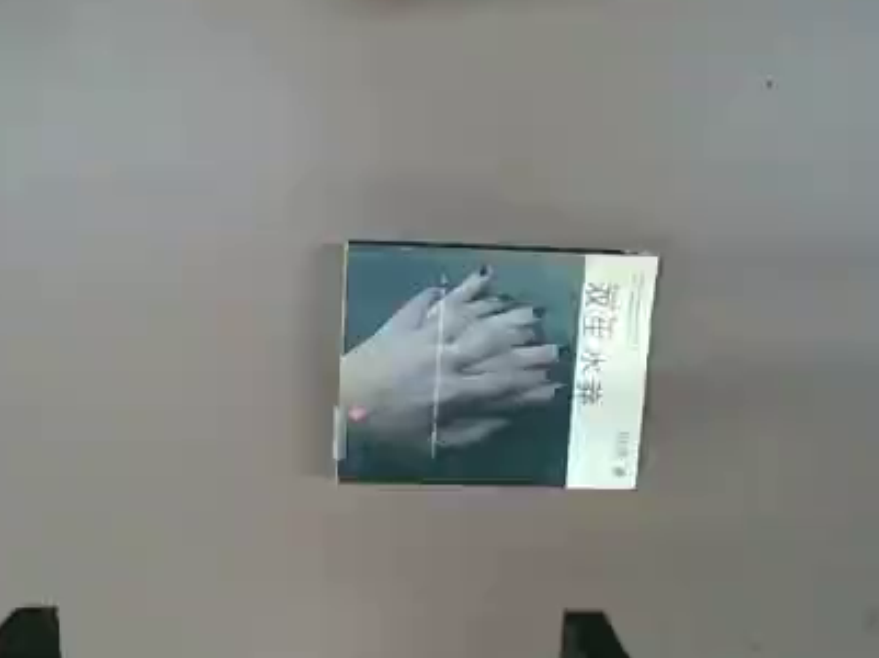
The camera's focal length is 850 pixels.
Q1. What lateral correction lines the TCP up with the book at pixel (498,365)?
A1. Right 9.4 centimetres

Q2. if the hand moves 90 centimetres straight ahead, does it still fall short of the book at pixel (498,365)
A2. Nope

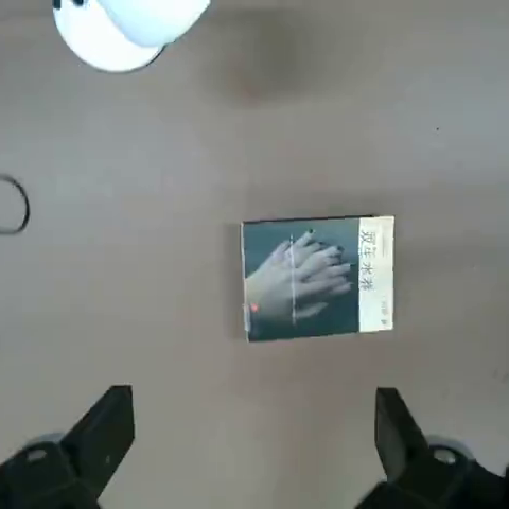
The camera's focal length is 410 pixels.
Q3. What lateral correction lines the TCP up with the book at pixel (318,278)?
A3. Right 5.6 centimetres

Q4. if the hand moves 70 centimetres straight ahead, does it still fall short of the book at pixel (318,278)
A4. Nope

